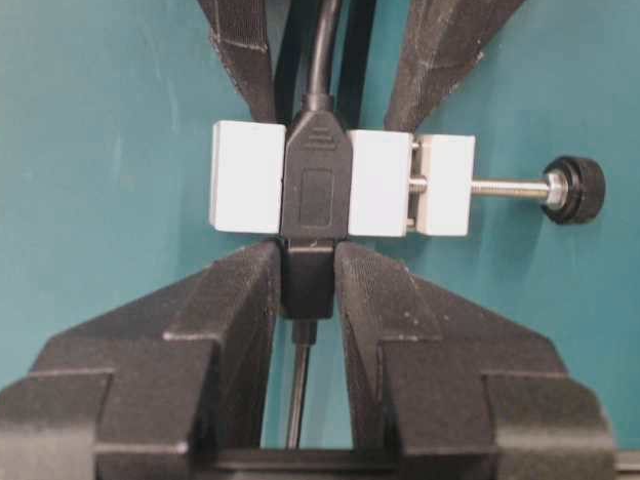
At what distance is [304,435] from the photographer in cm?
18.3

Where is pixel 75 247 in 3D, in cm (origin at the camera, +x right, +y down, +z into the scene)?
(-6.0, 0.2, 16.2)

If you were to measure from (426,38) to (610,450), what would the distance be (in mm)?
87

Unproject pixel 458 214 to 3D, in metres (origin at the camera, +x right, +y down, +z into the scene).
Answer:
(0.033, -0.006, 0.160)

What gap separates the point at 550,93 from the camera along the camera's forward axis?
0.191 m

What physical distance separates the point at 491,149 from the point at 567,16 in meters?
0.043

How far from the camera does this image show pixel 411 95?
14.1 centimetres

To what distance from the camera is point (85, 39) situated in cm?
15.8

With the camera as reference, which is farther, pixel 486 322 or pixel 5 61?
pixel 5 61

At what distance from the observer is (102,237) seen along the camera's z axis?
164 mm

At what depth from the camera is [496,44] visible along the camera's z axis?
0.607 feet

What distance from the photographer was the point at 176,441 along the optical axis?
67 millimetres

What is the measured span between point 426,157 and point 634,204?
82 millimetres

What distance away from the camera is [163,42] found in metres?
0.163

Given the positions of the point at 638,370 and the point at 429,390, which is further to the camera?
the point at 638,370

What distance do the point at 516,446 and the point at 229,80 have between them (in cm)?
12.5
